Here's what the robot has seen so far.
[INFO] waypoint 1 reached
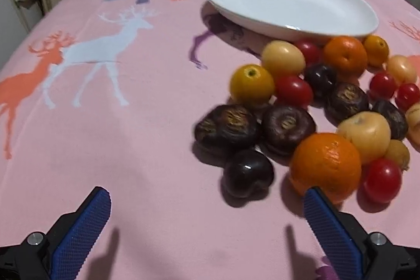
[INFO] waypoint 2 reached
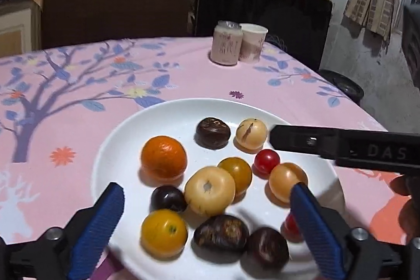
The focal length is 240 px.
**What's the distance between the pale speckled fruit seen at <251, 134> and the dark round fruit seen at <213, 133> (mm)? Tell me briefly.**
roughly 46 mm

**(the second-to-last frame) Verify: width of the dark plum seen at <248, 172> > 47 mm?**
No

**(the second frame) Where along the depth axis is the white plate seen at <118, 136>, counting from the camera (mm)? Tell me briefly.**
It's 241 mm away.

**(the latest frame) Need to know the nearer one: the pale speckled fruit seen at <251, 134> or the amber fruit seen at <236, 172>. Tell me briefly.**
The amber fruit, it seems.

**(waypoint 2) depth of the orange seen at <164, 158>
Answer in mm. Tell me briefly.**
213 mm.

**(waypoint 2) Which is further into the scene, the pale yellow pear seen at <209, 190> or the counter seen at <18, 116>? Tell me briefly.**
That's the counter.

